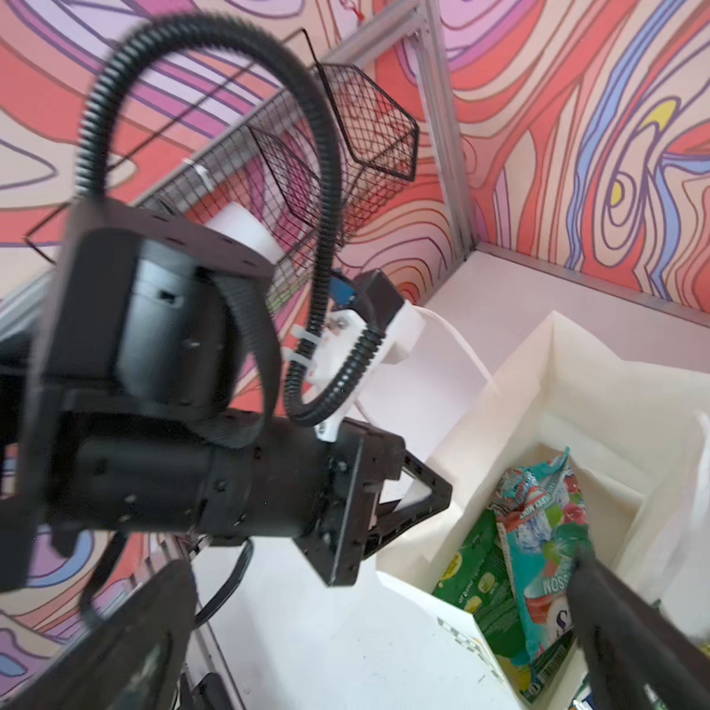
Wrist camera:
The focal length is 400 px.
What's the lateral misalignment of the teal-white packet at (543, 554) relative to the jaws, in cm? right 14.5
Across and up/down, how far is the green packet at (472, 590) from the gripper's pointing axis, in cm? right 9.3, down 25.9
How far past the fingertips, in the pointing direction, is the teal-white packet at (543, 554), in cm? 16.4
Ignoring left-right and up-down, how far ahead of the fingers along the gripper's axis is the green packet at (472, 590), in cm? 17.2
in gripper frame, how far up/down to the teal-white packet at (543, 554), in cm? down 20.4
